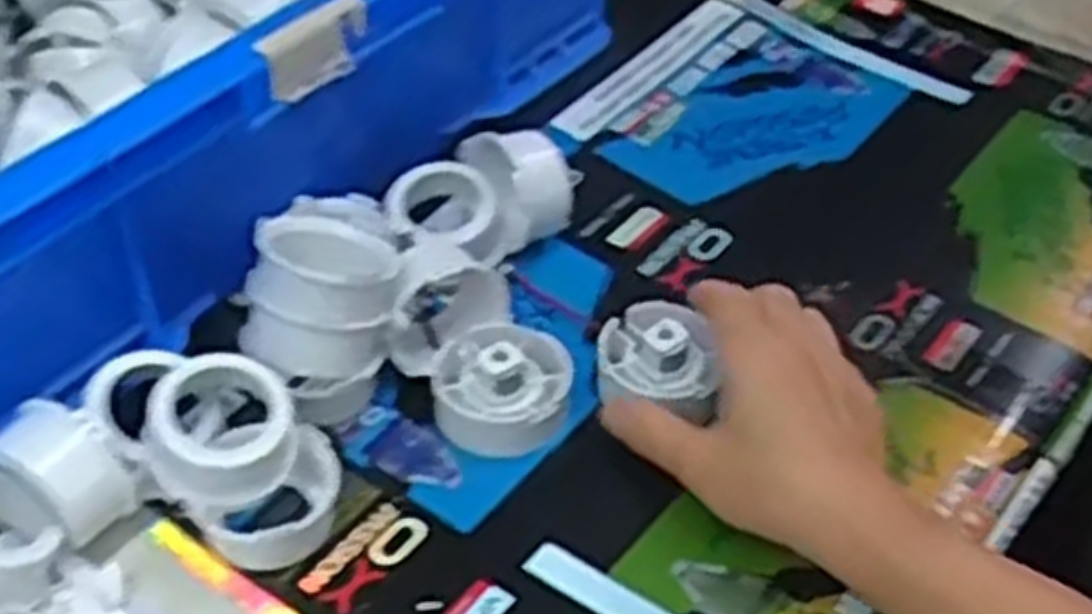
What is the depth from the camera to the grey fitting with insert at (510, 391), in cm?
54.0
